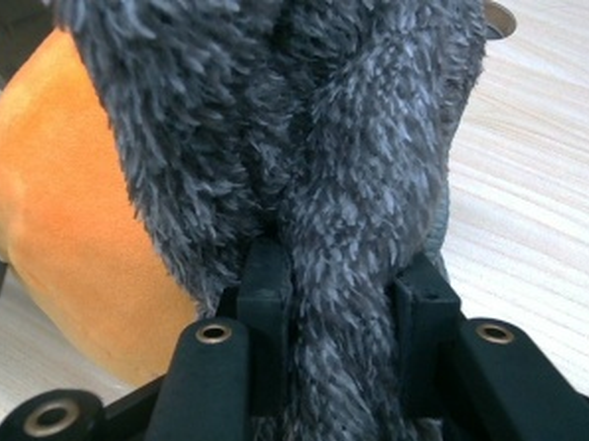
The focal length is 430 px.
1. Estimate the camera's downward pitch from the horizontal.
58°.
